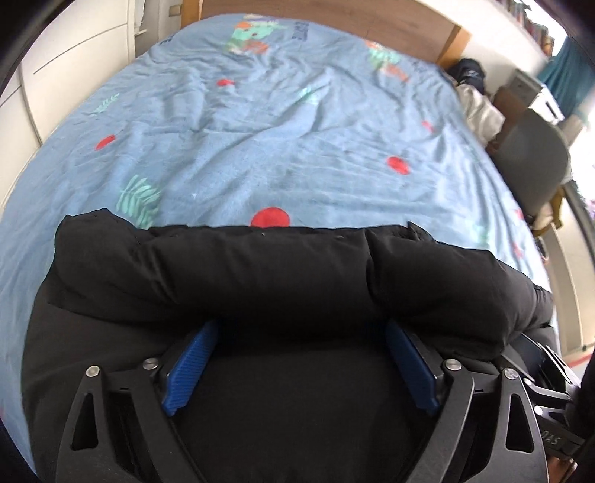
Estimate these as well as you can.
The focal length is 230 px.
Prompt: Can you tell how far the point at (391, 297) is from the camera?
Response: 0.100 m

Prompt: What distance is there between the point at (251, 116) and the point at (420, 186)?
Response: 0.312 m

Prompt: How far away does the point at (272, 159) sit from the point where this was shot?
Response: 0.290 m

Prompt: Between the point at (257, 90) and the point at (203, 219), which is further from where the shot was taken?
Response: The point at (257, 90)

